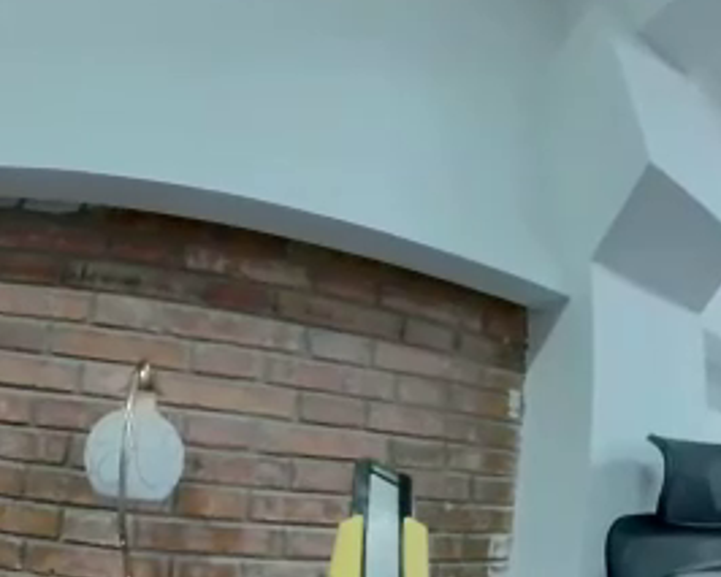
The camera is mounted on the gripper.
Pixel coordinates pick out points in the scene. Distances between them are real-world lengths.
Distance from the spot at pixel (196, 543) to the spot at pixel (692, 488)? Roughly is fine. Reply in plain English.
Answer: roughly 83 centimeters
How far is the spot at pixel (150, 521) located from the spot at pixel (104, 188)? Roughly is fine. Reply in plain English.
Answer: My estimate is 52 centimeters.
how much behind the spot at pixel (695, 575) is the spot at pixel (470, 312)
Roughly is fine. Reply in plain English.
Answer: Around 72 centimeters deeper.
So how far is the spot at pixel (445, 559) from the spot at pixel (695, 575)? Roughly is fine. Reply in plain English.
Answer: 63 centimeters or so.
Tell me the distance between the camera and the spot at pixel (150, 521). Roughly is fine. Reply in plain English.
Answer: The spot at pixel (150, 521) sits about 52 centimeters away.
Need depth of the spot at pixel (445, 559) from the camera. Roughly is fine. Reply in plain English.
Answer: About 64 centimeters.
From the camera, how far is the spot at pixel (692, 488)? Roughly is fine. Reply in plain English.
Answer: I'd say 50 centimeters.
How much distance separates the camera from the spot at pixel (196, 543)? Roughly is fine. Reply in plain English.
Answer: Estimated at 53 centimeters.
